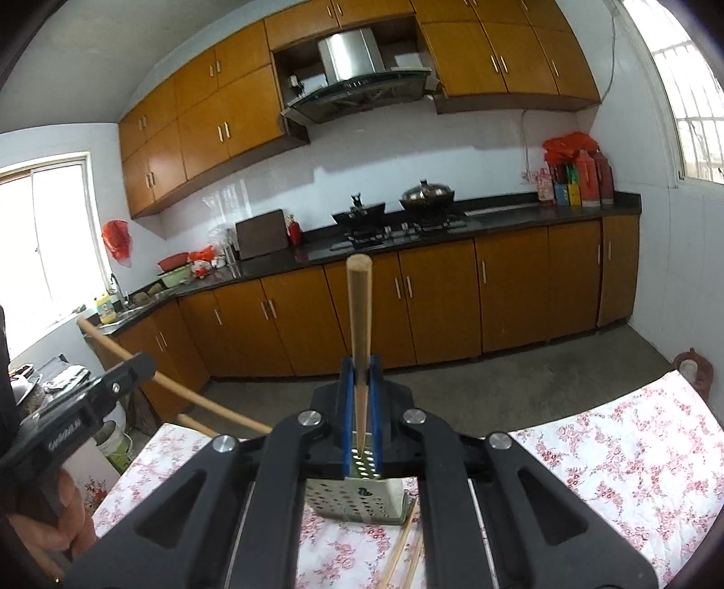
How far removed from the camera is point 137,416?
120.2 cm

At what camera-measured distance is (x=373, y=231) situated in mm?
1517

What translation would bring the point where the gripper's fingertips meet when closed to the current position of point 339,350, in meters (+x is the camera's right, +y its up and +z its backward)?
(-0.125, -0.273, -1.435)

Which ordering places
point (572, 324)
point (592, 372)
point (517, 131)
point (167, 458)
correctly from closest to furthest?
point (167, 458)
point (592, 372)
point (572, 324)
point (517, 131)

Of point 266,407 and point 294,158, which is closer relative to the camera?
point 266,407

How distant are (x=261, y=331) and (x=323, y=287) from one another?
0.510 m

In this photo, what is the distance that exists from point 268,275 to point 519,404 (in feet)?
4.738

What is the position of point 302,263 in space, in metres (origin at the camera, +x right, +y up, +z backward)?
(-0.303, 0.163, -1.406)

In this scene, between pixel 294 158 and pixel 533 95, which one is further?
pixel 294 158

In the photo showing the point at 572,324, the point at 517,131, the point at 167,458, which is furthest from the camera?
the point at 517,131

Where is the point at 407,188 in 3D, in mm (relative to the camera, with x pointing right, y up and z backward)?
(302, 699, -1713)

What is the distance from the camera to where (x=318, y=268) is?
139.5cm

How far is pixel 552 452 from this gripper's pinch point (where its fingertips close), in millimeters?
390

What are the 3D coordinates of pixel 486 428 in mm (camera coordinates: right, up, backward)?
(555, -590, -1042)

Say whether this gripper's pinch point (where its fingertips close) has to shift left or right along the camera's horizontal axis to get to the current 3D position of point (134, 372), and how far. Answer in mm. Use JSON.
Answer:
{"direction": "left", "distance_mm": 148}

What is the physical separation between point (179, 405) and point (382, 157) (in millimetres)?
2132

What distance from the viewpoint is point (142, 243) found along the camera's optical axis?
1.863 m

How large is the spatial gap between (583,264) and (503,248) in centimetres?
52.8

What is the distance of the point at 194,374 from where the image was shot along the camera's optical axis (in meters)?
1.684

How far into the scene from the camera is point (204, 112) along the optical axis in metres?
1.325

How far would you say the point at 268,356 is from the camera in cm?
166.7

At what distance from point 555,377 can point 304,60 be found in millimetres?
2473

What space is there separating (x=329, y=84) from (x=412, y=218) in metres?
0.886

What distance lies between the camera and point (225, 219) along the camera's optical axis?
6.535 ft

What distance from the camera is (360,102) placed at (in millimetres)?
1372

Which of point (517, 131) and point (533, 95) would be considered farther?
point (517, 131)

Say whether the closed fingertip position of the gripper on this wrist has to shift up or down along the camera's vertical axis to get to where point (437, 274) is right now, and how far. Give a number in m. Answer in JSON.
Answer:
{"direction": "up", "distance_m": 0.140}
